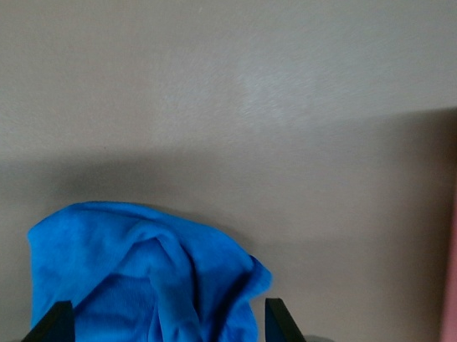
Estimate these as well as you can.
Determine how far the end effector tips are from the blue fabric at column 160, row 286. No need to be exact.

~20 millimetres

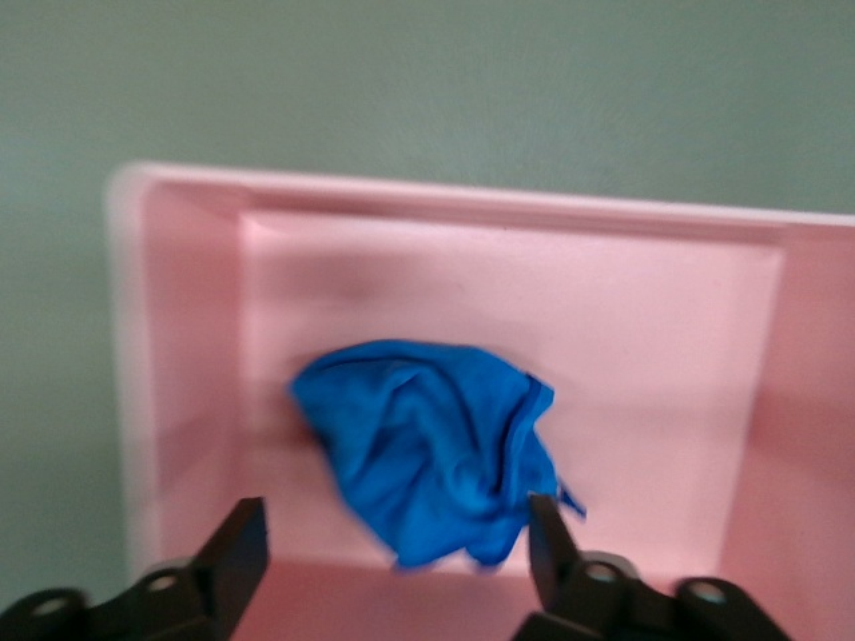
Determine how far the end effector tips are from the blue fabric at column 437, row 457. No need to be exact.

~115 millimetres

